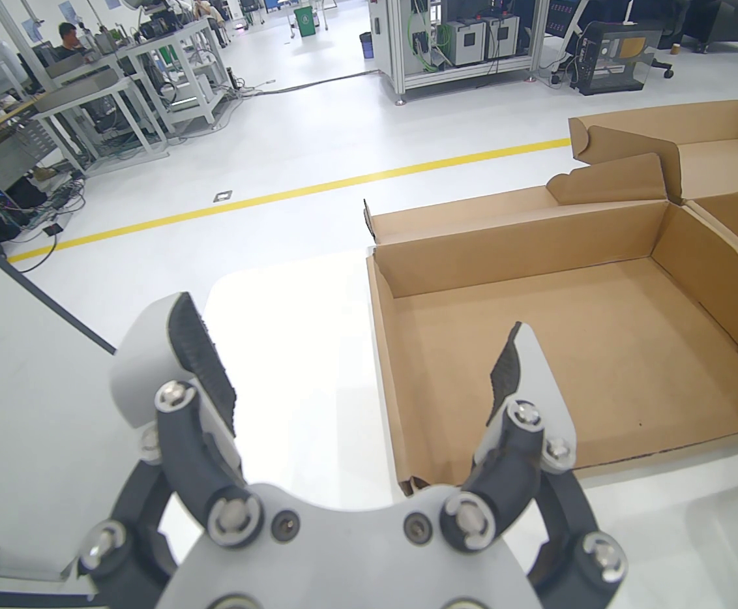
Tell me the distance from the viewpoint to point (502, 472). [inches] The camera is 2.8 inches from point (502, 472).
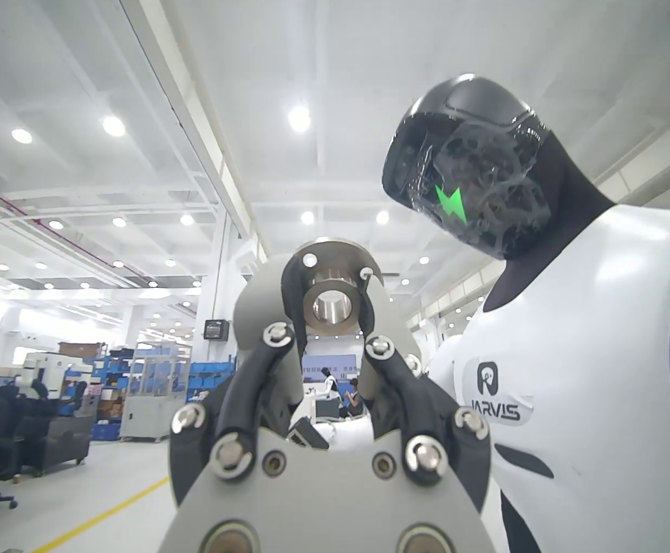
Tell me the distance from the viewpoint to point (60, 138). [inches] The camera is 171.5 inches from point (60, 138).
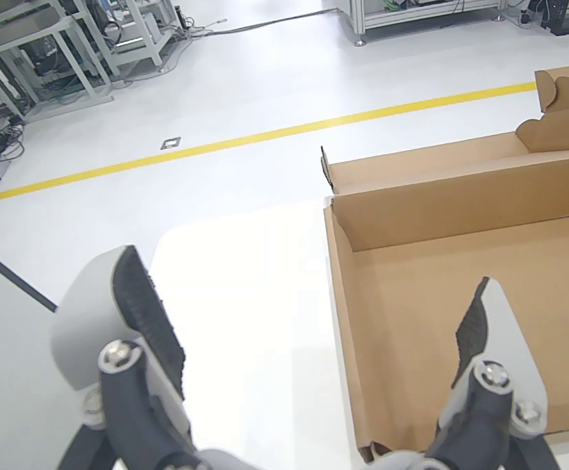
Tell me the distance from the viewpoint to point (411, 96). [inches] The camera is 78.6 inches from point (411, 96).
